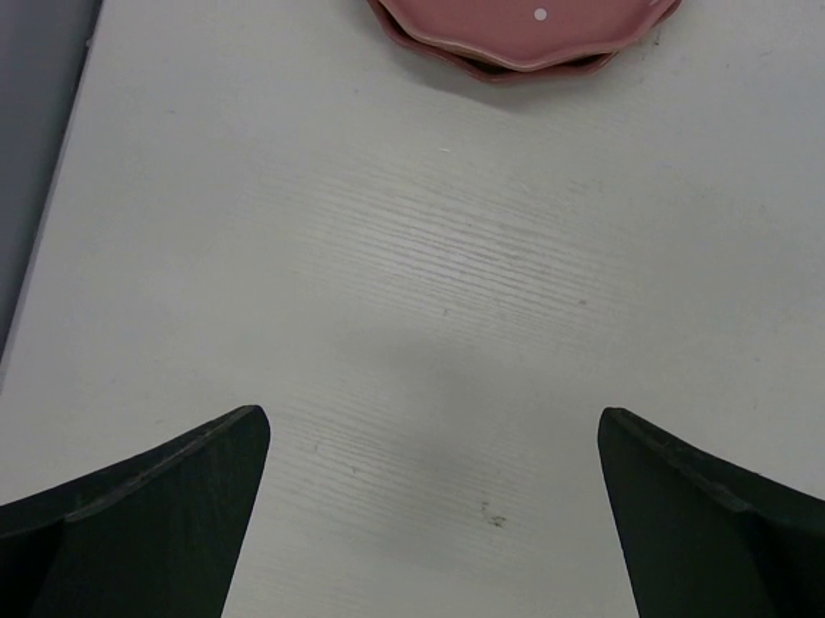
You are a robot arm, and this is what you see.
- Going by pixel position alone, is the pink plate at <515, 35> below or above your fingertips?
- The pink plate at <515, 35> appears above the fingertips in the photo.
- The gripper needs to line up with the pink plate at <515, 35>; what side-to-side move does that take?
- To line the gripper up with the pink plate at <515, 35>, it needs to move 1.3 inches to the right.
